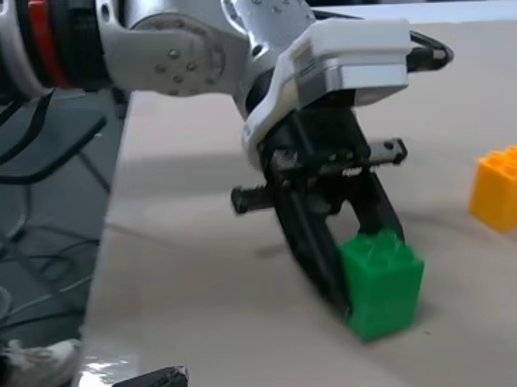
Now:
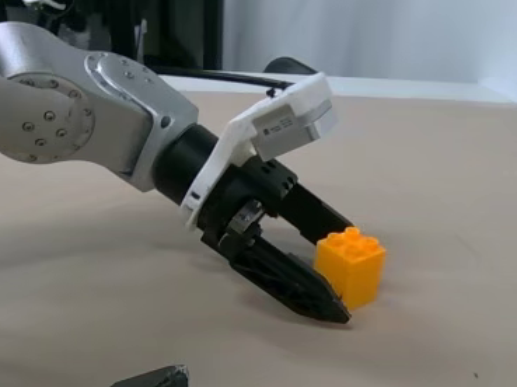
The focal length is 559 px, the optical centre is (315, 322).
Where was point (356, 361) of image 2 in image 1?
[511, 276]
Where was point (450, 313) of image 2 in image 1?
out of view
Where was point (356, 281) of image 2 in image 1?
[515, 200]
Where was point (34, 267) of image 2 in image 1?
[220, 188]
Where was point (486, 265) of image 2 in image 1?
out of view
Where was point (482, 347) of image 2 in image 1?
out of view
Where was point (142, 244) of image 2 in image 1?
hidden
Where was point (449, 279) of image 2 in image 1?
out of view
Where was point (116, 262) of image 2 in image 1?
hidden
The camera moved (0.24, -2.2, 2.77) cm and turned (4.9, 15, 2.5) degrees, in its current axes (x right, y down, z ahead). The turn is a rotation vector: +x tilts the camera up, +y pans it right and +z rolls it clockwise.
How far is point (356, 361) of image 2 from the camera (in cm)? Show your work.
Match in image 1: (511, 276)
Lens distortion: small
With the camera's turn undone = (511, 276) rotated by (-4.9, -15, -2.5) degrees = (356, 320)
Shift in y = 320 - 361 = -41 px
Pixels from centre = 320 - 322 = -2 px
Depth = (focal length × move down - pixels from centre × move ahead) / shift = (559 × (-2.2) - (-2) × 2.77) / (-41) = (-1229.8 - (-5.54)) / (-41) = -1224.26 / (-41) = 29.9 cm
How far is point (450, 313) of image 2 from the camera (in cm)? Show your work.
Match in image 1: out of view, so can't triangulate
Depth by eye ≈ 36.0 cm
